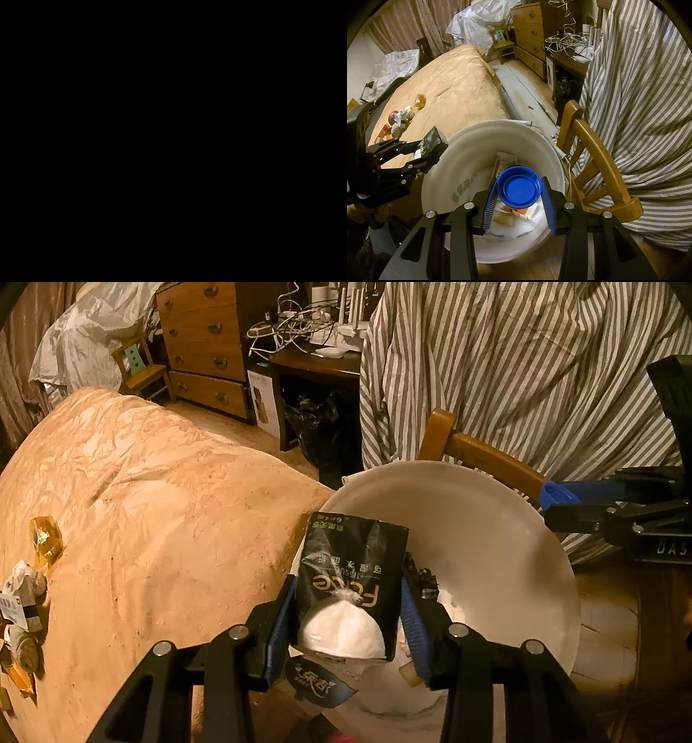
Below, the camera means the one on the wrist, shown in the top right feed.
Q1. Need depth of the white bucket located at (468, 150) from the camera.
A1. 288 mm

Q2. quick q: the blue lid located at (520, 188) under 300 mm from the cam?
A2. yes

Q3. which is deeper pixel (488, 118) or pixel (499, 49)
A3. pixel (499, 49)

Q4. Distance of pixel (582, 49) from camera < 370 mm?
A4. no

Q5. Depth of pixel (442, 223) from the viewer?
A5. 61 mm

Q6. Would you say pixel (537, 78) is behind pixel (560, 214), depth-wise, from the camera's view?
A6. yes

